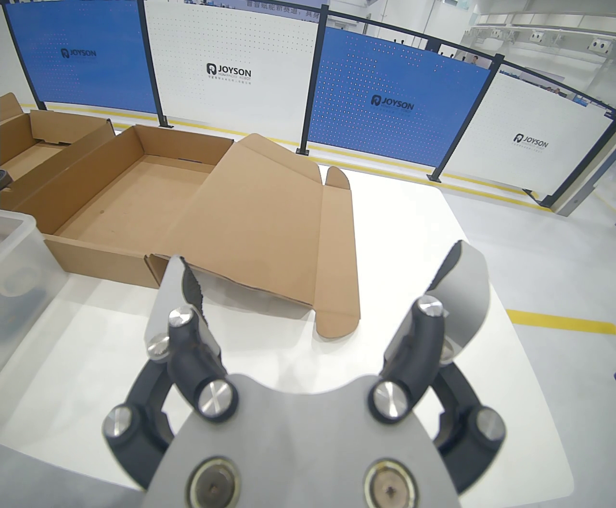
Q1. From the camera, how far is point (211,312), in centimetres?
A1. Roughly 28.5 cm.

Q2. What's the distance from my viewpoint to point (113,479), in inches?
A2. Roughly 6.7 in.

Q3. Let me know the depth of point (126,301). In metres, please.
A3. Roughly 0.277 m.

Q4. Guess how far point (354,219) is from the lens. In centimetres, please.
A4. Roughly 45.6 cm.

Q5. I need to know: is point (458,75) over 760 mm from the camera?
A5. Yes.

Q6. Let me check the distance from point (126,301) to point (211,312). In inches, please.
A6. Roughly 4.2 in.

